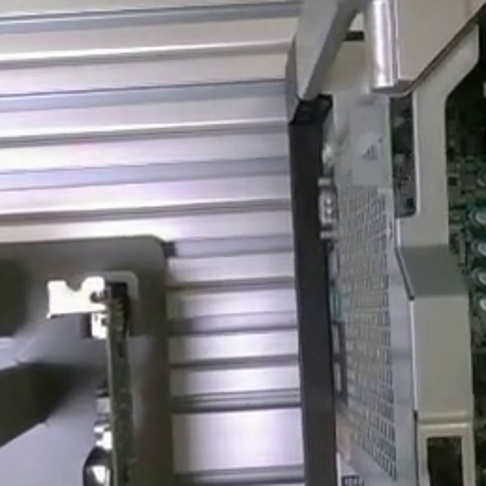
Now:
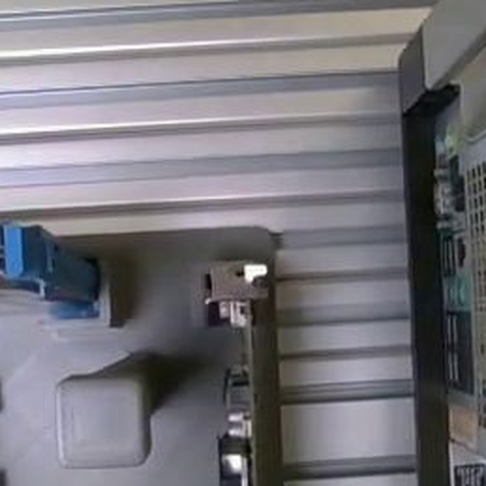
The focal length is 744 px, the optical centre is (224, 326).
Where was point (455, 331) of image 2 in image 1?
[338, 341]
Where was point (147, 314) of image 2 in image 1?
[33, 324]
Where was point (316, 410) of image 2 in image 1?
[211, 419]
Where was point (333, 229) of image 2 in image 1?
[224, 239]
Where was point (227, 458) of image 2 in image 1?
[93, 469]
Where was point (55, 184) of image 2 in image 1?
out of view
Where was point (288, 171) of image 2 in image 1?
[179, 180]
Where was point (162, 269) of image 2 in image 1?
[51, 278]
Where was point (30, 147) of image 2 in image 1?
out of view
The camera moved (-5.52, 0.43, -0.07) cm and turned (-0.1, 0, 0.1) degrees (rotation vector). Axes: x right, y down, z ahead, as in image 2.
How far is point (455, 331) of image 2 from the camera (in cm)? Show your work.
Match in image 1: (338, 341)
Lens distortion: small
With the camera's turn undone = (338, 341) rotated by (0.1, 0, -0.1) degrees = (338, 340)
Shift in x = 338 - 455 = -117 px
Pixels from centre = 338 - 224 = 114 px
Depth = (focal length * move right - pixels from centre * move ahead) / shift = (744 * (-5.52) - 114 * (-0.07)) / (-117) = (-4106.88 - (-7.98)) / (-117) = -4098.9 / (-117) = 35.0 cm
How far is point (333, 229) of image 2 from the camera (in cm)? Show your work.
Match in image 1: (224, 239)
Lens distortion: small
With the camera's turn undone = (224, 239) rotated by (0.1, 0, -0.1) degrees = (224, 238)
Shift in x = 224 - 333 = -109 px
Pixels from centre = 224 - 224 = 0 px
Depth = (focal length * move right - pixels from centre * move ahead) / shift = (744 * (-5.52) - 0 * (-0.07)) / (-109) = (-4106.88 - 0) / (-109) = -4106.88 / (-109) = 37.7 cm
